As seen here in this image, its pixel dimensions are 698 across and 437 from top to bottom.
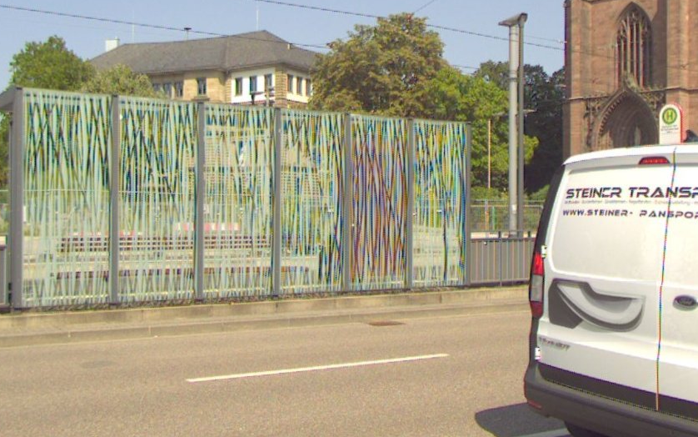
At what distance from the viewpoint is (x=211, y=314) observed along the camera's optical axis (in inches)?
425

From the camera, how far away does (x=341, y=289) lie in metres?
12.5

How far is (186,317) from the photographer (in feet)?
34.5

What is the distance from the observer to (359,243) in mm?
12745

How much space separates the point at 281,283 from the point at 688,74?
2675 inches

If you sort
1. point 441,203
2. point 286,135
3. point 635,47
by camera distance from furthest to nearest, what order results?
point 635,47, point 441,203, point 286,135

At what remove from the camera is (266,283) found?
465 inches

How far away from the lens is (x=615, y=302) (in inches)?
165

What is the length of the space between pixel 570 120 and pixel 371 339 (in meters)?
71.7

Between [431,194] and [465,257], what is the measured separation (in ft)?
4.31

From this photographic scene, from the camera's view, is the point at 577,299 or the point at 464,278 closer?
the point at 577,299

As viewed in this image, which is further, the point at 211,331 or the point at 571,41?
the point at 571,41

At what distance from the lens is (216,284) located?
11.3 m

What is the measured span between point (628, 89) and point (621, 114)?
10.9 feet

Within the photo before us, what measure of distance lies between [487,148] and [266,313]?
60.0 metres

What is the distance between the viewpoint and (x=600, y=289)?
438 cm

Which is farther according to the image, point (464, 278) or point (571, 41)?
point (571, 41)

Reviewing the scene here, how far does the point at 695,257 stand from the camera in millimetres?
3917

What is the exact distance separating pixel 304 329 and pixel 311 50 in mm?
68905

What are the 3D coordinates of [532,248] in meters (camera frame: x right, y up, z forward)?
(1.04, -0.16, 4.72)

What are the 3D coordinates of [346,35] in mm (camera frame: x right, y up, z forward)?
(-164, 15619, 72819)

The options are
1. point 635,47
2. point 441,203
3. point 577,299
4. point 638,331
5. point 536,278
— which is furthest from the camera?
point 635,47

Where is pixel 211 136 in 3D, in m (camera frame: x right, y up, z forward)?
(-1.92, 1.09, 11.29)
